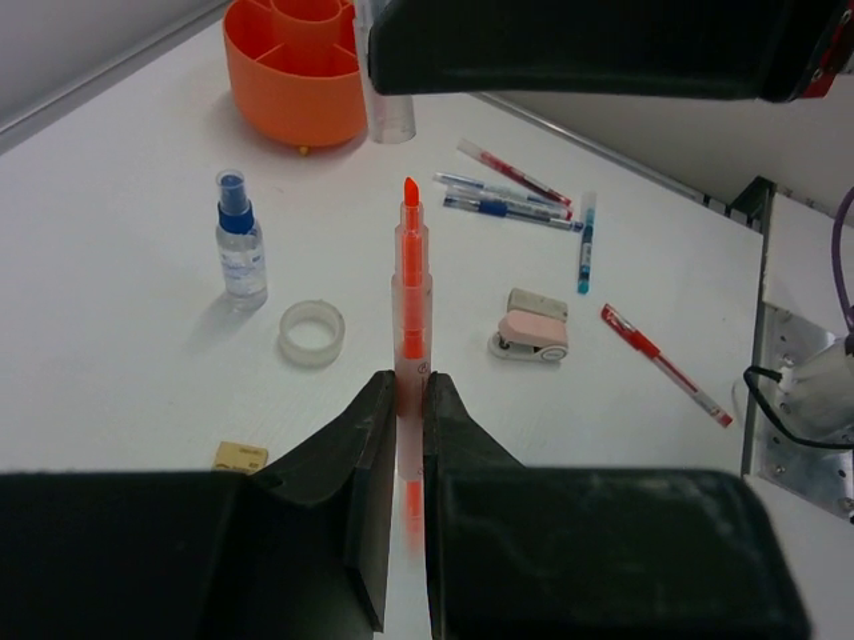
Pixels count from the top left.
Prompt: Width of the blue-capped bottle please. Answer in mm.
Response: 29 millimetres

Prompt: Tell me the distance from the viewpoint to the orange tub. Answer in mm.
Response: 464 millimetres

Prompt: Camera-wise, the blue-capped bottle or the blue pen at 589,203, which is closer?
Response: The blue-capped bottle

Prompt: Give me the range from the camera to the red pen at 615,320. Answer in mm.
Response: 486 millimetres

